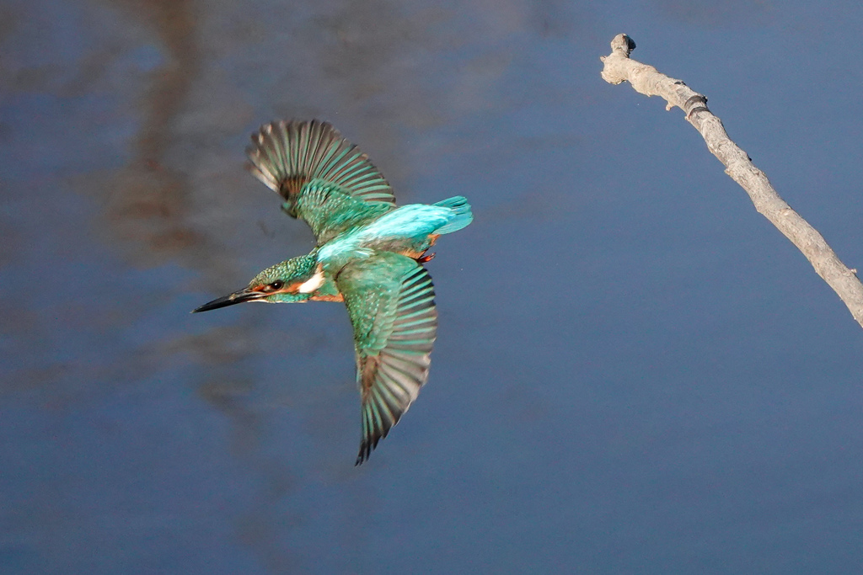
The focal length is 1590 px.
Guess how far the kingfisher is from the lens.
A: 88.1 cm
B: 185.0 cm
=> A
